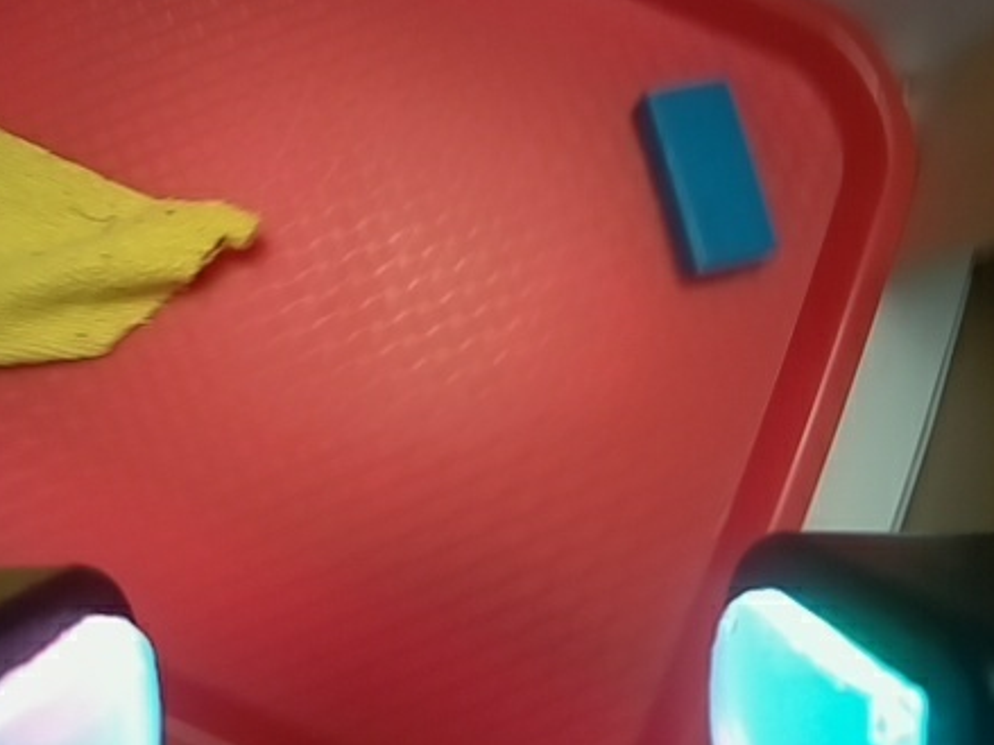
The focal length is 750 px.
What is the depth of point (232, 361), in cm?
28.5
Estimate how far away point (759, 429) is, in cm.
29.1
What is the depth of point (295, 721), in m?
0.269
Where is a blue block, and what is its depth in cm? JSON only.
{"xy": [723, 232], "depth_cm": 28.7}
